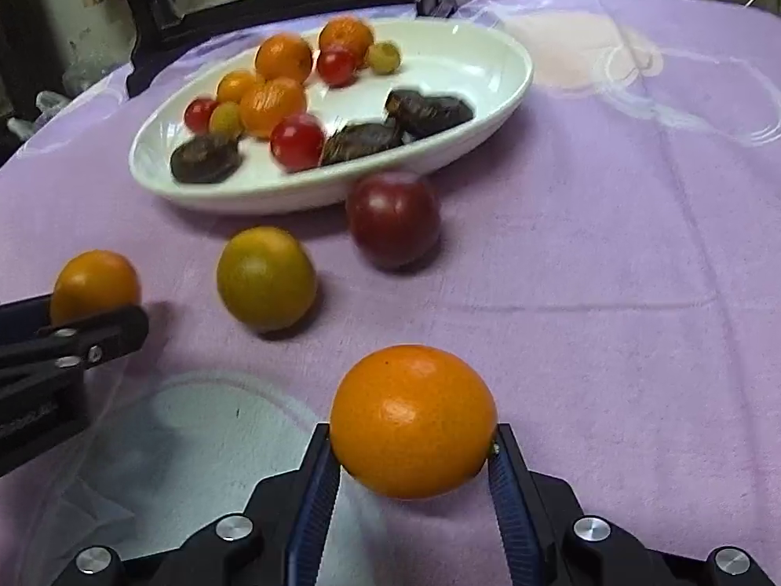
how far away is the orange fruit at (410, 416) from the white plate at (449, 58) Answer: Roughly 302mm in a straight line.
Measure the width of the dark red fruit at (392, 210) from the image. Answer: Around 35mm across.
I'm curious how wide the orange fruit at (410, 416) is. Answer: Around 37mm across.
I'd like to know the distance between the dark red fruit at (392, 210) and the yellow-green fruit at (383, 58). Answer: Around 198mm, point to point.
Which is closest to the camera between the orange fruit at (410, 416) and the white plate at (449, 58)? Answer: That's the orange fruit.
